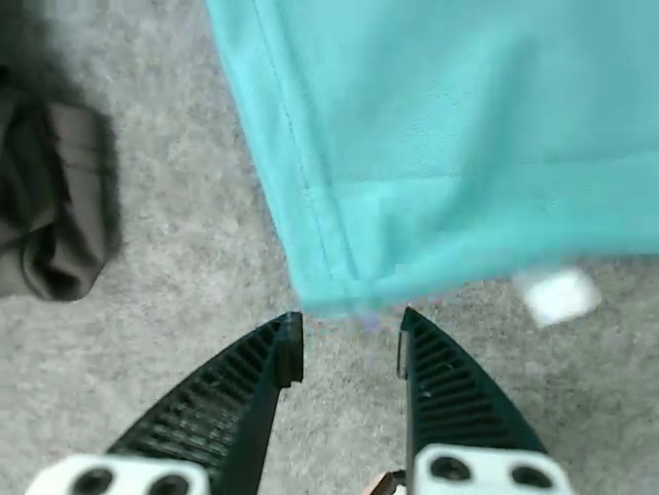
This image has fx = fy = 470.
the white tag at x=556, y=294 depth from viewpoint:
0.164 metres
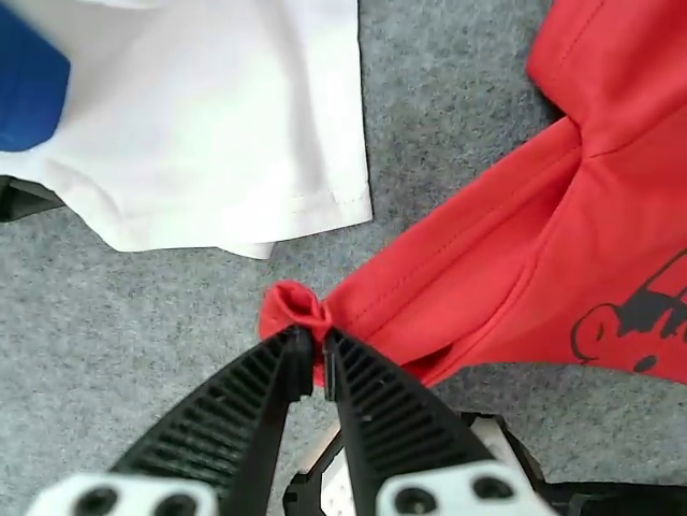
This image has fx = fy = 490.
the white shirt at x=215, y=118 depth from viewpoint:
0.173 metres
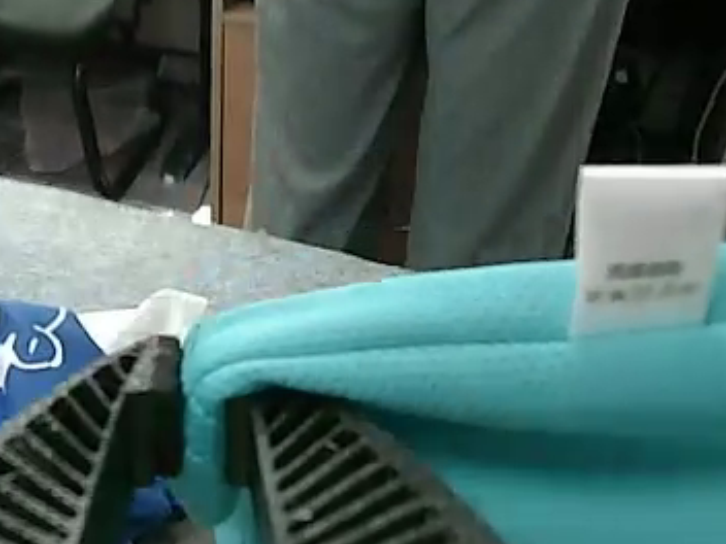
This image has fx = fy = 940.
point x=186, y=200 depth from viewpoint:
1.899 metres
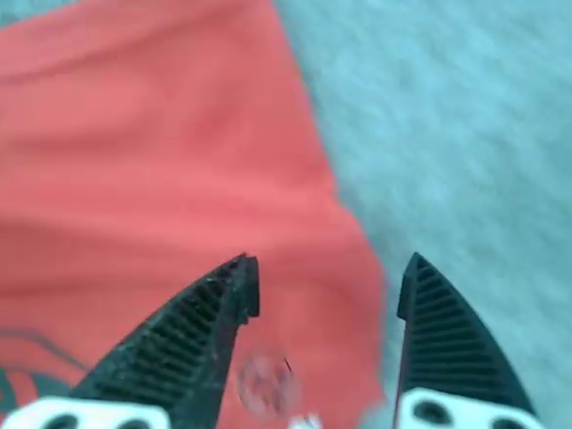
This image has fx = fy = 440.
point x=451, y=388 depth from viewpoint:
0.084 metres
